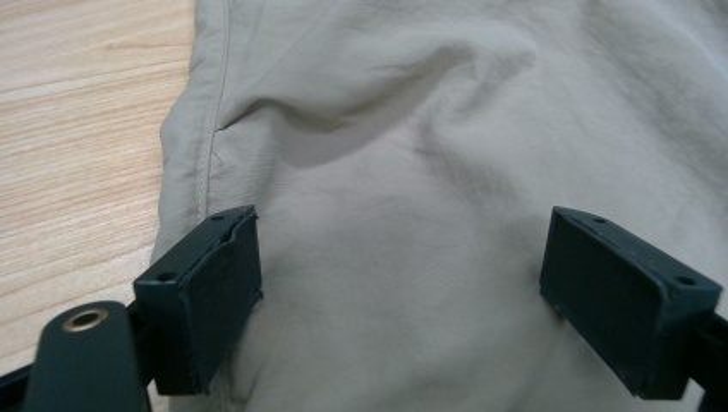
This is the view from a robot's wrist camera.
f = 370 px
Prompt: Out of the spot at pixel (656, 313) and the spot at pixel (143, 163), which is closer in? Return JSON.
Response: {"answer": "spot at pixel (656, 313)"}

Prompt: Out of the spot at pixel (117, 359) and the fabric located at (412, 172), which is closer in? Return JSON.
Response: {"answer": "spot at pixel (117, 359)"}

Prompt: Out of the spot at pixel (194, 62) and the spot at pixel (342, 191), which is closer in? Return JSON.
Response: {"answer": "spot at pixel (342, 191)"}

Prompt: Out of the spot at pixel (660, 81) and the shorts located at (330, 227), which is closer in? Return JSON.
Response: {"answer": "shorts located at (330, 227)"}

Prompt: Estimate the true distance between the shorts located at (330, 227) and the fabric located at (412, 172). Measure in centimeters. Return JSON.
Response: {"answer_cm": 3.3}

